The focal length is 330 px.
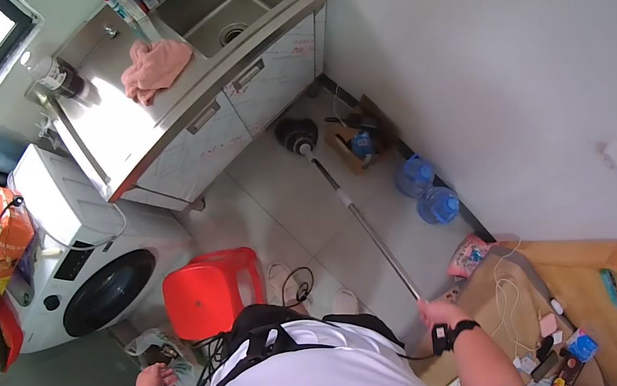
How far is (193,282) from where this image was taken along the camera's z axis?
39.02 inches

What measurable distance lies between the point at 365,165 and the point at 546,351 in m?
1.037

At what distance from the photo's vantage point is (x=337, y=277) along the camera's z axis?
4.591 feet

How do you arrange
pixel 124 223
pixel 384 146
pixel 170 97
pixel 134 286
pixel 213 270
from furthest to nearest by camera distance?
pixel 384 146 > pixel 134 286 > pixel 213 270 > pixel 124 223 > pixel 170 97

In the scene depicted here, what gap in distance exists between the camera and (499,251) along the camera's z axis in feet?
3.879

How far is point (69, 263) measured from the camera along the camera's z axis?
710 mm

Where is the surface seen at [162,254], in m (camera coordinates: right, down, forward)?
(-0.579, 0.233, 1.210)

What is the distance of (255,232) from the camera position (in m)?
1.420

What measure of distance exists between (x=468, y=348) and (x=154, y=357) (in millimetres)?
1262

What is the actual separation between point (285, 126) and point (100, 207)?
845 millimetres

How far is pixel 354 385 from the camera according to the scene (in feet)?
0.995

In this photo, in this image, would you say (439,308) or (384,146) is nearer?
(439,308)

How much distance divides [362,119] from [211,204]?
0.755m

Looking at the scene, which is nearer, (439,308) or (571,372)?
(439,308)

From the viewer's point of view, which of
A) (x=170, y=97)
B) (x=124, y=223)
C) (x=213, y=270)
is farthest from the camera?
(x=213, y=270)

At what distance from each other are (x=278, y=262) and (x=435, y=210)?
2.241 feet

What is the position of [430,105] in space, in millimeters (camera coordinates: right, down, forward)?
(393, -289, 1005)

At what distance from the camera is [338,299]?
133.2cm

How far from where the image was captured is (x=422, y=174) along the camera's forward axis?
1.222m

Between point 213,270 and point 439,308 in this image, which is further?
point 213,270

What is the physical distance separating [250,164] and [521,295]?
1.207 m

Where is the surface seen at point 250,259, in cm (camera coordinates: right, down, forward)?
(-24.0, 27.1, 133.5)

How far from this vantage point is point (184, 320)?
0.983m
